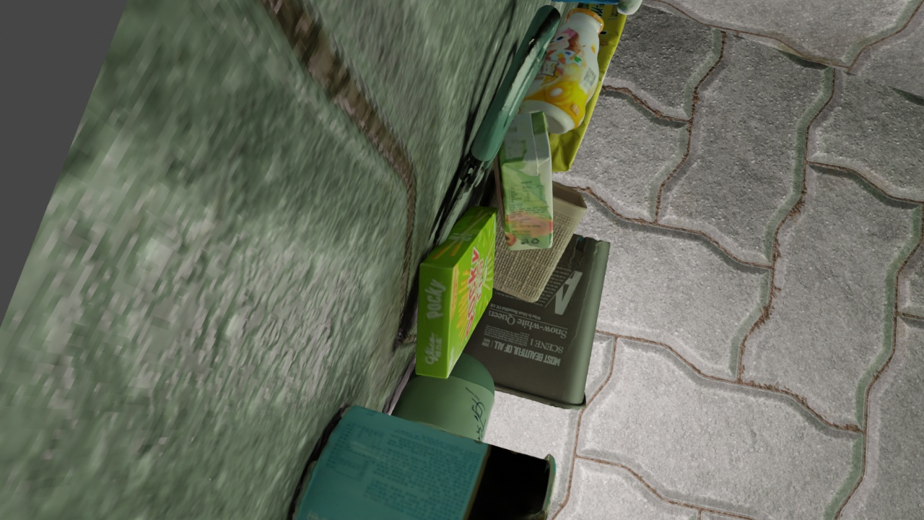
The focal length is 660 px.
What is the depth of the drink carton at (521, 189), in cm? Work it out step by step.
Opposite edges: (520, 113), (527, 249)
Actual size across the line of sight ≈ 11.4 cm
Apparent size = sqrt((527 - 520)^2 + (249 - 113)^2) = 136 px
Distance = focal length * actual size / apparent size = 660 * 11.4 / 136 = 55.3 cm
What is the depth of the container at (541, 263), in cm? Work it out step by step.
Opposite edges: (558, 182), (499, 290)
Actual size across the line of sight ≈ 12.6 cm
Apparent size = sqrt((558 - 499)^2 + (290 - 182)^2) = 123 px
Distance = focal length * actual size / apparent size = 660 * 12.6 / 123 = 67.6 cm
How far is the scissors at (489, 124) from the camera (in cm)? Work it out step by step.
Opposite edges: (554, 7), (436, 243)
Actual size across the line of sight ≈ 18.4 cm
Apparent size = sqrt((554 - 436)^2 + (243 - 7)^2) = 264 px
Distance = focal length * actual size / apparent size = 660 * 18.4 / 264 = 46.0 cm
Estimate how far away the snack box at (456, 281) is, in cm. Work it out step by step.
Opposite edges: (458, 220), (448, 377)
Actual size across the line of sight ≈ 12.1 cm
Apparent size = sqrt((458 - 448)^2 + (377 - 220)^2) = 157 px
Distance = focal length * actual size / apparent size = 660 * 12.1 / 157 = 50.9 cm
